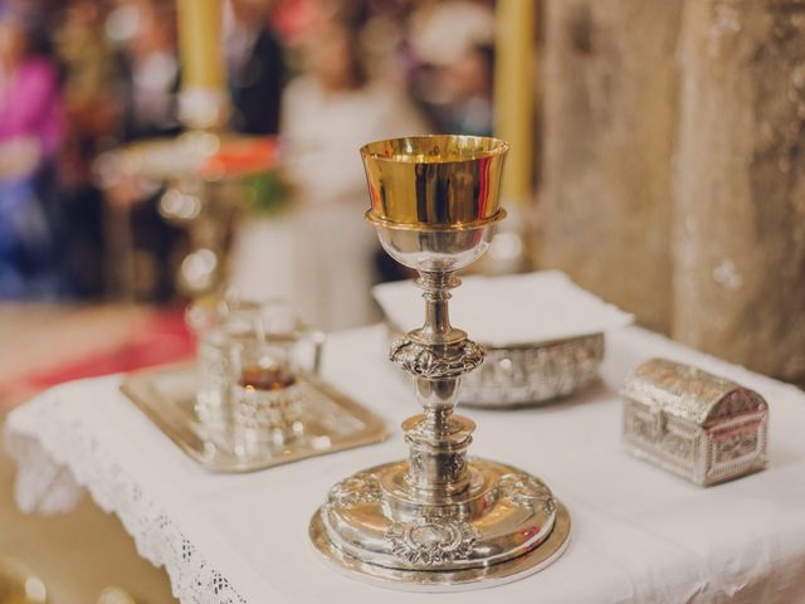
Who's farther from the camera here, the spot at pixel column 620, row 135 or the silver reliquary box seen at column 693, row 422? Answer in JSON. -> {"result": "spot at pixel column 620, row 135"}
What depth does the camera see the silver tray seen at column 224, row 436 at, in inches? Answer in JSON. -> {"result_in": 43.2}
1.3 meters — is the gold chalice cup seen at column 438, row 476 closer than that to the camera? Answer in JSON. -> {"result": true}
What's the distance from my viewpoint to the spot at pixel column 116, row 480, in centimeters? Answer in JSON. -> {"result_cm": 107.0}
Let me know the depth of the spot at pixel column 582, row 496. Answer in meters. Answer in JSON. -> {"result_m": 1.012}
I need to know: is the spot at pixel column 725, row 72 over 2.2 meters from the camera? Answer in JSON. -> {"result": false}
